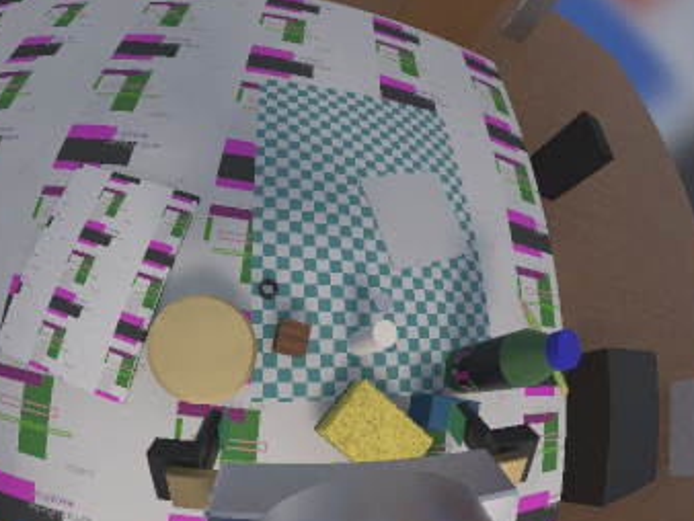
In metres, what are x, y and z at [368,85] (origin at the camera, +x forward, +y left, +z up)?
(0.467, -0.035, 0.241)

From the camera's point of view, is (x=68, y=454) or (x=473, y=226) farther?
(x=473, y=226)

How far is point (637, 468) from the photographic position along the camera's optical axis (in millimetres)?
913

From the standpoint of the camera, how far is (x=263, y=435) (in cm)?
26.9

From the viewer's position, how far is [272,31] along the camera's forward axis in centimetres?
45.5

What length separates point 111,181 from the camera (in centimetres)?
29.2

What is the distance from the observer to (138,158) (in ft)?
1.05

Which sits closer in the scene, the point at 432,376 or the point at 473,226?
the point at 432,376

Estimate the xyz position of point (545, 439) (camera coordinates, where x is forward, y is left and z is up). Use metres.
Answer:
(0.363, -0.247, -0.207)

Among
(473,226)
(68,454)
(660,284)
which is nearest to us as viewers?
(68,454)

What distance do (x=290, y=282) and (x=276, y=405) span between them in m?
0.11

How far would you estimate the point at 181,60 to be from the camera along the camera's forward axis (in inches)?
15.15

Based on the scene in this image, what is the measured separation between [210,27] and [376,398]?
0.51m

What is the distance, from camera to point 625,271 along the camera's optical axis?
5.606 ft

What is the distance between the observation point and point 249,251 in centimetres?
32.3

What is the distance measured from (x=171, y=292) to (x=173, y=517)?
0.19 meters

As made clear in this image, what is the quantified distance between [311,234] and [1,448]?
0.36 metres
